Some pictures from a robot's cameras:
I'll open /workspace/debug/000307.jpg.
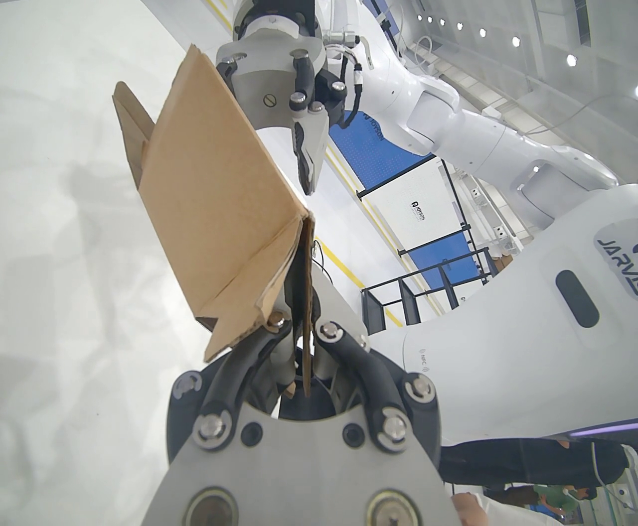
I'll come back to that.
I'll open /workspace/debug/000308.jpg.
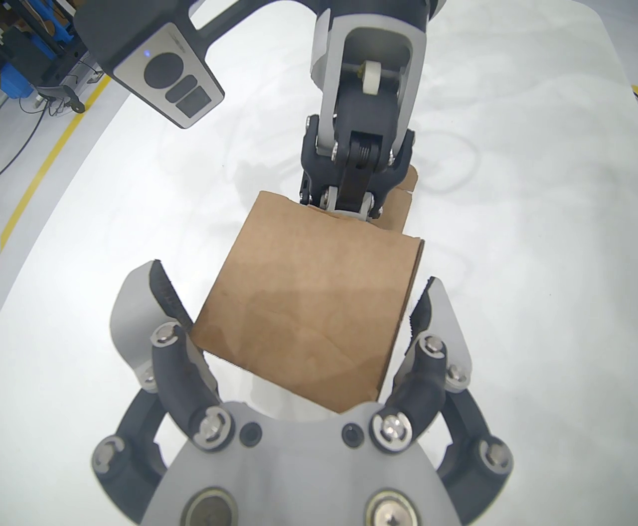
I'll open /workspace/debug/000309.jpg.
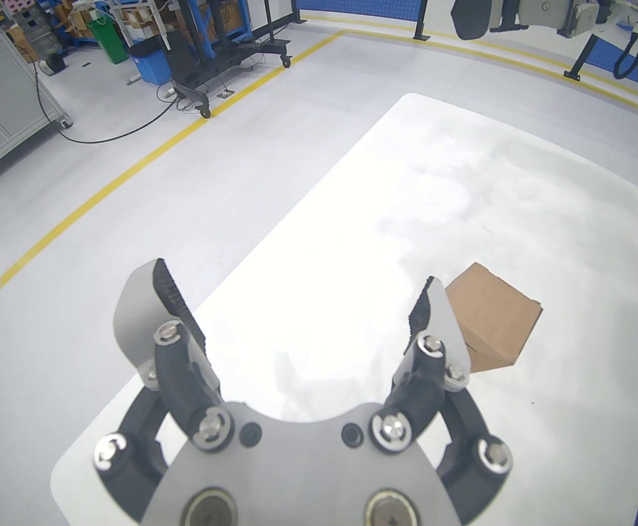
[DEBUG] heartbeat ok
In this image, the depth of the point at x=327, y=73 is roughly 2.01 m.
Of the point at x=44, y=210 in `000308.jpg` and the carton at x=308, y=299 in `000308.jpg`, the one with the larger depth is the point at x=44, y=210 in `000308.jpg`.
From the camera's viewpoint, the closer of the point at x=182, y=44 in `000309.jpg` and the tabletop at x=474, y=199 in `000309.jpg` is the tabletop at x=474, y=199 in `000309.jpg`.
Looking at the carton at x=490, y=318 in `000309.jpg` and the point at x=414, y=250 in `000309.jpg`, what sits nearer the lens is the carton at x=490, y=318 in `000309.jpg`.
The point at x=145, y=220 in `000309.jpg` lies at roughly 1.31 m from the camera.
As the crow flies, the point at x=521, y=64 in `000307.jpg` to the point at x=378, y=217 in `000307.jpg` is 3.84 m.
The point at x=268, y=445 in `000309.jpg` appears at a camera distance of 0.06 m.
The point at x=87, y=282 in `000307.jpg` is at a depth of 0.23 m.
